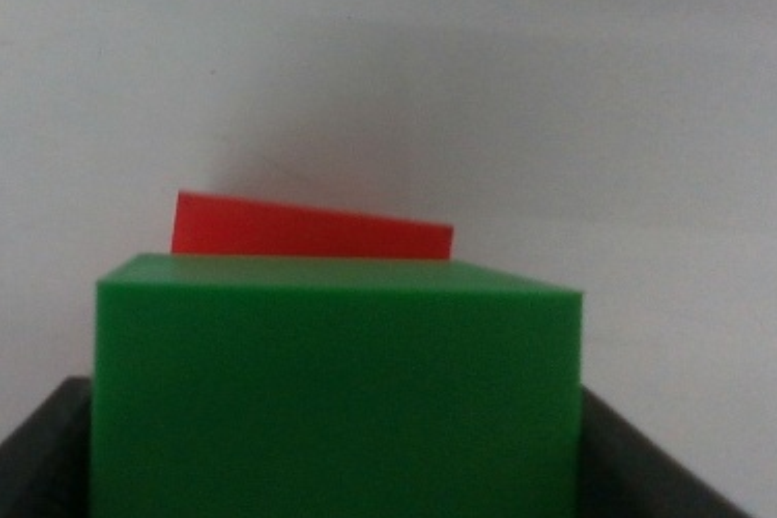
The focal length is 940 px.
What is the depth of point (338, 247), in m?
0.20
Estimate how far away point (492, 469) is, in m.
0.11
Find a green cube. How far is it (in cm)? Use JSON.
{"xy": [338, 394], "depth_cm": 10.6}
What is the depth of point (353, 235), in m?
0.20
